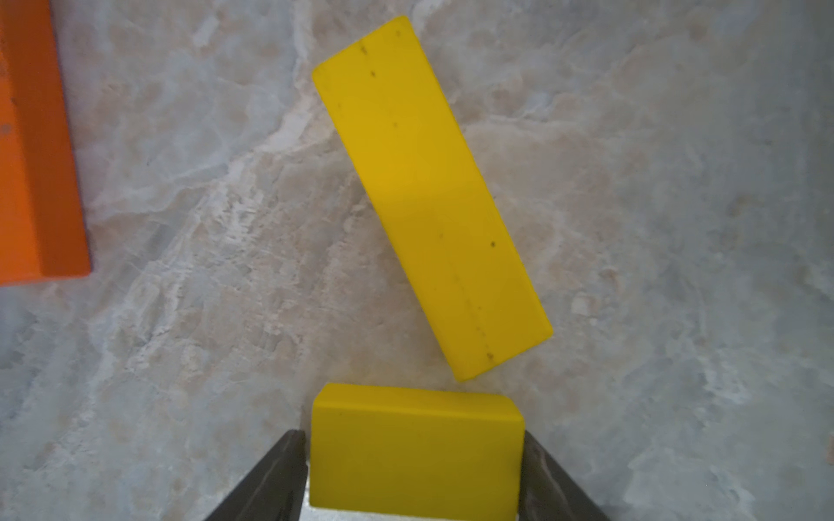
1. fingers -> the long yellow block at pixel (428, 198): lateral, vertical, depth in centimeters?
Right by 0.6 centimeters; up by 7.0 centimeters; forward by 1.9 centimeters
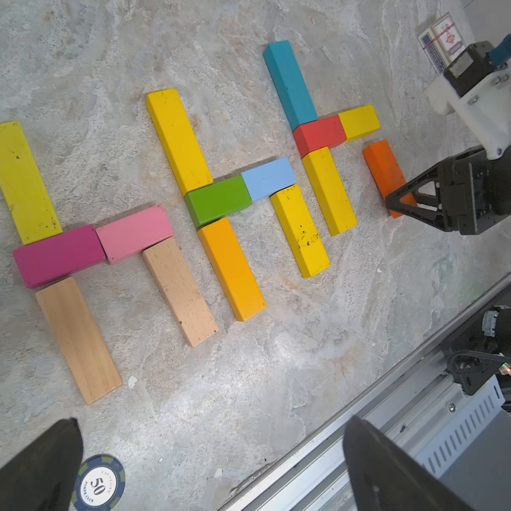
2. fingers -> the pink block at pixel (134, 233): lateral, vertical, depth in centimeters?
Left by 6.9 centimeters; up by 0.1 centimeters; forward by 17.1 centimeters
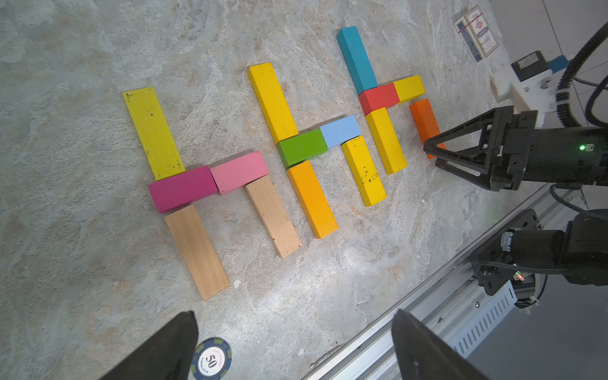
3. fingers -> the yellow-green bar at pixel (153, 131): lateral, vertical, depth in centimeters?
Left by 14.7 centimeters; up by 4.7 centimeters; forward by 16.3 centimeters
